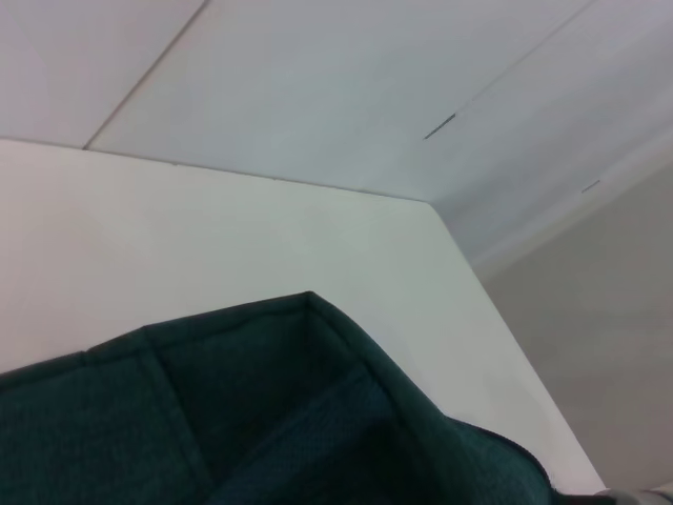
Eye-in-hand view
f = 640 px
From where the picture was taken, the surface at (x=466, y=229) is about 44.8 in away.
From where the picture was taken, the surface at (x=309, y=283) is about 22.5 in away.
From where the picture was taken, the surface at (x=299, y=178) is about 25.7 in away.
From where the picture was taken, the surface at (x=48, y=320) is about 14.0 in away.
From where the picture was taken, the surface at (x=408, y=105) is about 24.2 in away.
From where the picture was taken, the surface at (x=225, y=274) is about 19.3 in away.
